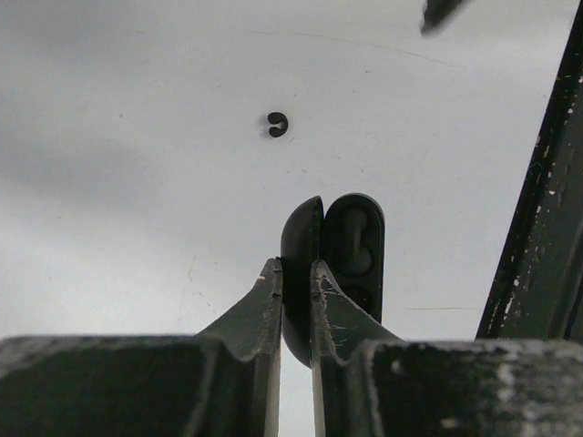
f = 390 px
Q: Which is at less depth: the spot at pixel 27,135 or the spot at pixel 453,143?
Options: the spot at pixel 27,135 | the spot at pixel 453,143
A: the spot at pixel 453,143
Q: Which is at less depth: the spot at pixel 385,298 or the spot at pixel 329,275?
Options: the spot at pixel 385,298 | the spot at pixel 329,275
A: the spot at pixel 329,275
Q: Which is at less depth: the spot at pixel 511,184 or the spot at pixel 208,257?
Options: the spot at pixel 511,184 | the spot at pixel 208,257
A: the spot at pixel 511,184
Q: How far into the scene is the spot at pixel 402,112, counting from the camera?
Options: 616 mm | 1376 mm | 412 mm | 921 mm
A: 412 mm
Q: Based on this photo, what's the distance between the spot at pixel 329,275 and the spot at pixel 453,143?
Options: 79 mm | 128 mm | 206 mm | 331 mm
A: 331 mm
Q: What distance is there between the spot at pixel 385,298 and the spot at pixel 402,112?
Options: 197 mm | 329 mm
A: 197 mm
